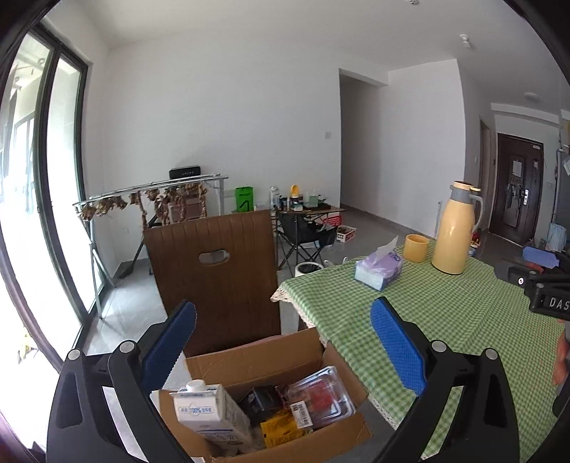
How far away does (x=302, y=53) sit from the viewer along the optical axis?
2051mm

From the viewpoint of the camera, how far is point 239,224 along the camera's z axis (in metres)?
0.65

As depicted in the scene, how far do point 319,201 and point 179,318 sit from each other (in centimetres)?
250.1

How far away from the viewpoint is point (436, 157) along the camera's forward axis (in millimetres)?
2315

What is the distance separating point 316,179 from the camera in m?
2.75

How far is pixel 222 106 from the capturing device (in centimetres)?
198.8

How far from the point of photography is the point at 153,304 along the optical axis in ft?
5.26

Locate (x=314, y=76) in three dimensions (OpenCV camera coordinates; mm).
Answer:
(416, -2102, 2235)

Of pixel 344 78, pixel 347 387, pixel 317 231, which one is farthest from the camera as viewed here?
pixel 344 78

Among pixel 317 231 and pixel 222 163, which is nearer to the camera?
pixel 317 231

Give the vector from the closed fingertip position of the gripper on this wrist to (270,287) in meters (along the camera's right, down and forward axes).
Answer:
(-0.038, 0.119, 0.565)

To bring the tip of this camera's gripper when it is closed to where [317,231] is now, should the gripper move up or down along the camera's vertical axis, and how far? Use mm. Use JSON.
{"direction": "up", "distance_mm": 99}

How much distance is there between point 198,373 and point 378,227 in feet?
11.32

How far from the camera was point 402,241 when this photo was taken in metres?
2.72

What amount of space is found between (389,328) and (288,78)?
2850 mm

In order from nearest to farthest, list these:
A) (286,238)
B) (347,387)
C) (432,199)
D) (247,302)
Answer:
(347,387)
(247,302)
(286,238)
(432,199)

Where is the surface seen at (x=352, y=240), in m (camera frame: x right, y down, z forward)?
(0.937, 0.019, 2.841)

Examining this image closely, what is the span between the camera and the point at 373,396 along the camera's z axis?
0.922 feet

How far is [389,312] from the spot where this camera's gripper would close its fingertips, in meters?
0.06

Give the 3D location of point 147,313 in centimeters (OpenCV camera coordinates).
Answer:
(-111.0, 61.3, 148.6)

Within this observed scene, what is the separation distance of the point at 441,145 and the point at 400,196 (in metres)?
1.11

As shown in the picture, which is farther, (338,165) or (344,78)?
(344,78)

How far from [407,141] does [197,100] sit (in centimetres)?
292.8

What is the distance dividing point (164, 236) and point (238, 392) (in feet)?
1.48

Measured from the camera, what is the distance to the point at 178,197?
167.5 cm

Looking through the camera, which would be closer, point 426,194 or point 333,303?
point 333,303

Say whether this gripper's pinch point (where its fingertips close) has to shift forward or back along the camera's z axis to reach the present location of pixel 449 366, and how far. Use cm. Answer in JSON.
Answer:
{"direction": "back", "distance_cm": 7.6}
